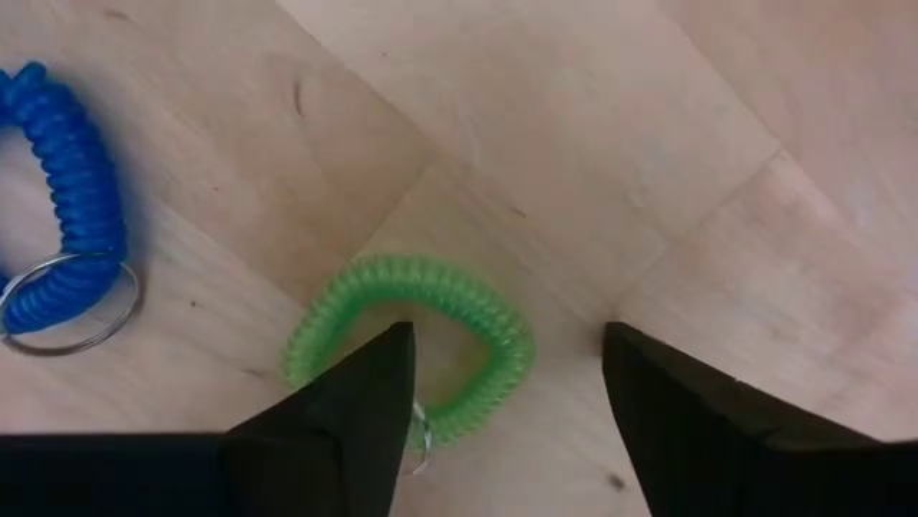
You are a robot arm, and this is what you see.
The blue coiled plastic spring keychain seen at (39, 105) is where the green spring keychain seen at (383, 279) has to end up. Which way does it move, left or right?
left

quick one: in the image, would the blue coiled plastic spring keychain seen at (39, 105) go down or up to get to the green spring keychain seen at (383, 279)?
down

